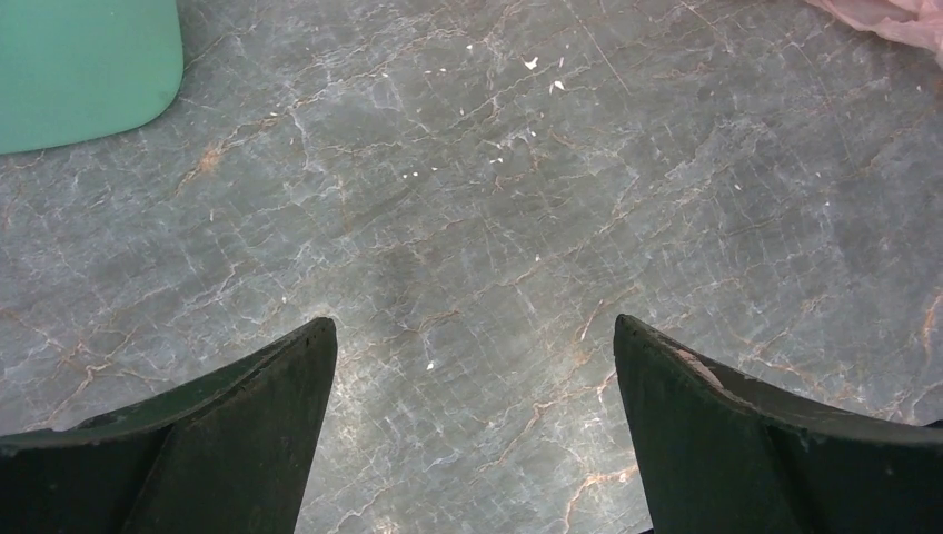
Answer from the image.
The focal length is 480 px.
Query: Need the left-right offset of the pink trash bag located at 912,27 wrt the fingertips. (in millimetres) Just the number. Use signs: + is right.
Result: 329
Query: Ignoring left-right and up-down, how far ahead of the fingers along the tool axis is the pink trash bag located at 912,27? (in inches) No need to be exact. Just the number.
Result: 11
